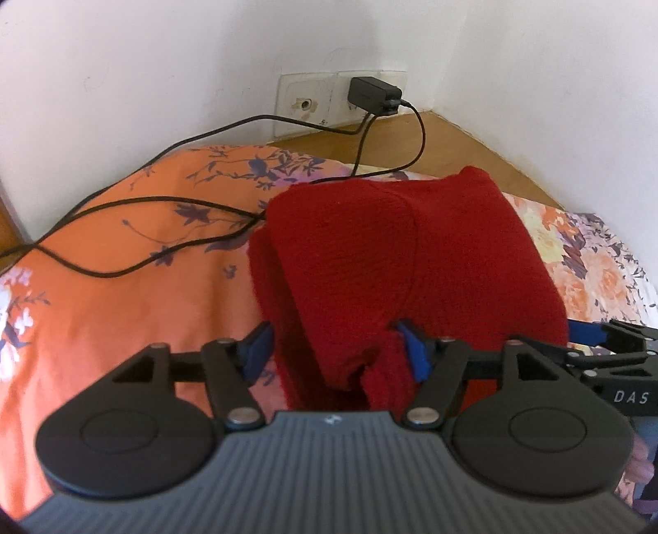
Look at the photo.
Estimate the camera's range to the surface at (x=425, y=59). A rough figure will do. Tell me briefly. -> From the lens, the surface at (x=425, y=59) is about 46 centimetres away.
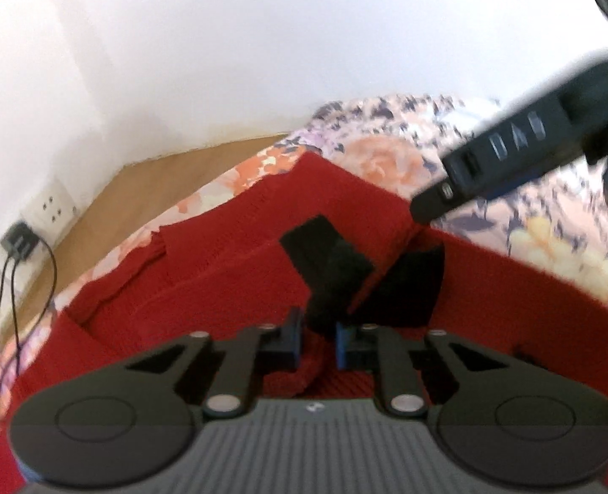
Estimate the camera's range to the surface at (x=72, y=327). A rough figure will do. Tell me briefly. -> From the lens, the surface at (x=72, y=327) is about 23 centimetres away.
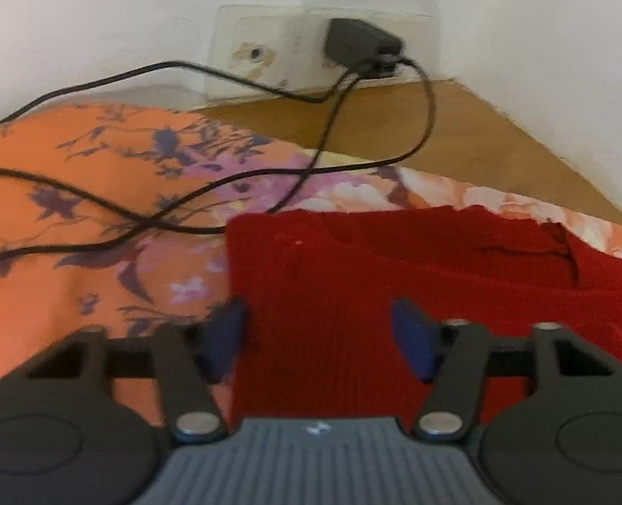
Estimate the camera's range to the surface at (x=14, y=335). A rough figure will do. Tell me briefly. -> From the lens, the surface at (x=14, y=335) is about 16 centimetres away.
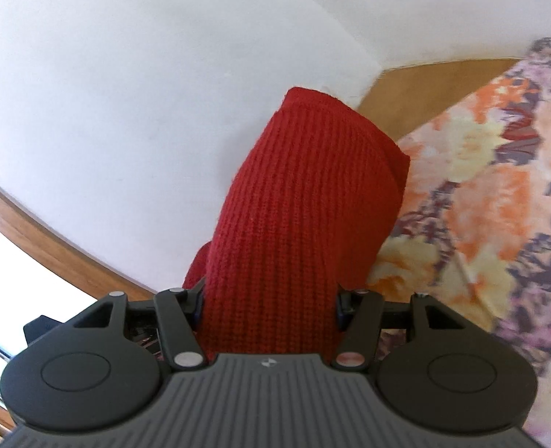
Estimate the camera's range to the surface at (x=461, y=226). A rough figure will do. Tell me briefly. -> From the lens, the surface at (x=461, y=226) is about 24 centimetres away.
